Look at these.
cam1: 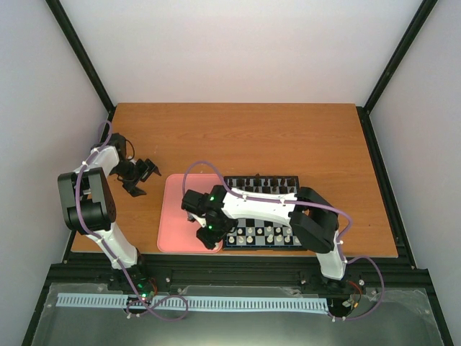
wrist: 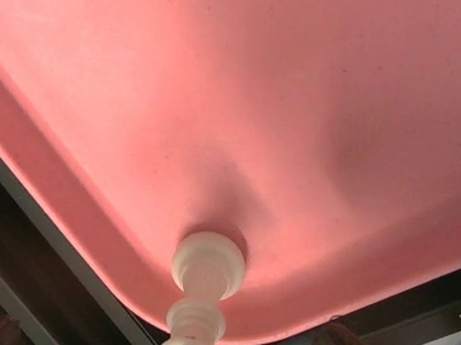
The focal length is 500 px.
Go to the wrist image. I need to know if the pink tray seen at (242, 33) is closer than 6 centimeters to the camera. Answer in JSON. {"answer": false}
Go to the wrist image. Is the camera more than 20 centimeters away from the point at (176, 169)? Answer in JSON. {"answer": false}
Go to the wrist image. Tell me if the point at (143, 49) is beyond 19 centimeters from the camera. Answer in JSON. {"answer": false}
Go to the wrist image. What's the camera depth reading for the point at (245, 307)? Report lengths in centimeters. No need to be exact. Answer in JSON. {"answer_cm": 14}
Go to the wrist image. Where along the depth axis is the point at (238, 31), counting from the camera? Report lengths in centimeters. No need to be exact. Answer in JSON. {"answer_cm": 11}
